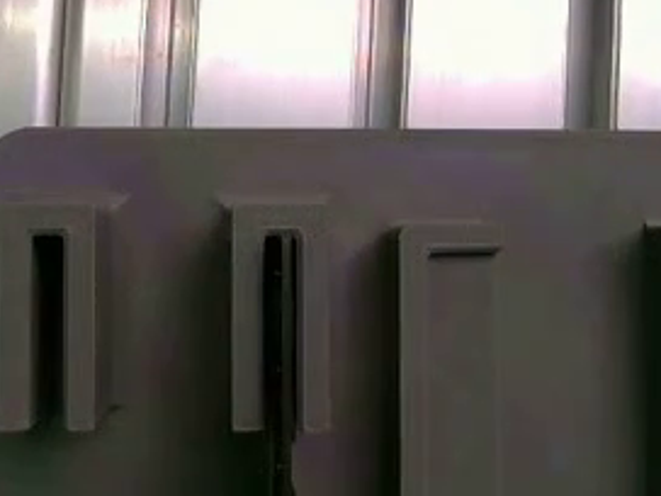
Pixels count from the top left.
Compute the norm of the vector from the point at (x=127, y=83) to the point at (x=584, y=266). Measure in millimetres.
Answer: about 89mm
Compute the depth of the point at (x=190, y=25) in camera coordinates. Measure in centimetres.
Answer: about 17.7cm
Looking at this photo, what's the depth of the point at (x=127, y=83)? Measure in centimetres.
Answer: about 17.4cm
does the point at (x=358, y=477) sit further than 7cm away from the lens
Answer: yes
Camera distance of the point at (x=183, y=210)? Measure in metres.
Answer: about 0.169m
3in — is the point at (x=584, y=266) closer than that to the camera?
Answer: no
